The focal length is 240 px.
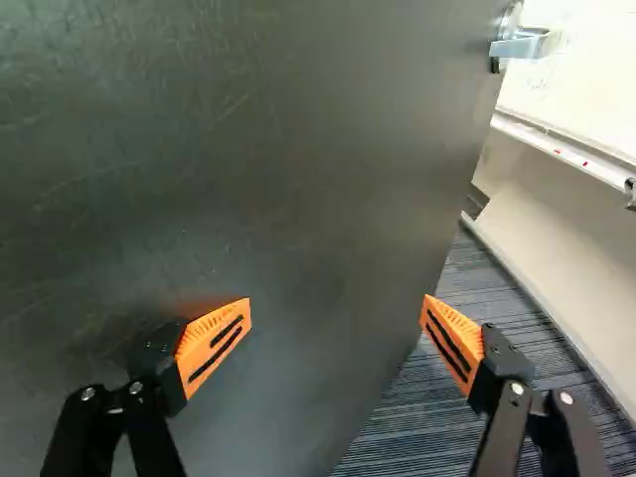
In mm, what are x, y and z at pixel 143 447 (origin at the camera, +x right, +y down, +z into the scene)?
(-63, 69, 80)

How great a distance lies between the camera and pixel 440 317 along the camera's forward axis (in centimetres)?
15.1

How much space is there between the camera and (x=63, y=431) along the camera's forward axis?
0.271 ft

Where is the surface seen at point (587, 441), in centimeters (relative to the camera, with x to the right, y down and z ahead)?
(9.4, 6.9, 8.0)

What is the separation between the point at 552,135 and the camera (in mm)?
851

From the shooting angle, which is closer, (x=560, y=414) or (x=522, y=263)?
(x=560, y=414)

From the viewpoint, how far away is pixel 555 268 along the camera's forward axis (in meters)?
1.023

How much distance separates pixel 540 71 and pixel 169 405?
136.1cm

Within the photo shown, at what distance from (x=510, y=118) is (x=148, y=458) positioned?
144.6cm

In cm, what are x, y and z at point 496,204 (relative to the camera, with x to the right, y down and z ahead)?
(99.7, -26.3, 138.1)

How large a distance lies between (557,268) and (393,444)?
3.263ft

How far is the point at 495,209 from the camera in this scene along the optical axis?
1.384 metres

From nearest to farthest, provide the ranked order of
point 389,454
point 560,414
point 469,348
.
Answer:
point 560,414
point 469,348
point 389,454

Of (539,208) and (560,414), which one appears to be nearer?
(560,414)

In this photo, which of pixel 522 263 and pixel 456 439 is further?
pixel 522 263

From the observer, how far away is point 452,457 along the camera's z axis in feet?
2.463

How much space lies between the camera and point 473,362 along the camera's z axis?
117 millimetres

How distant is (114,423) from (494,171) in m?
2.004

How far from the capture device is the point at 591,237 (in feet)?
2.835

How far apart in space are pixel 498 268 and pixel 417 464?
3.410ft

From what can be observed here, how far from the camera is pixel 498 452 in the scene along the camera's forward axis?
7.9 cm

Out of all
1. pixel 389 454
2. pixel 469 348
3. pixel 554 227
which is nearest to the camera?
pixel 469 348

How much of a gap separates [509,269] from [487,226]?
0.353m
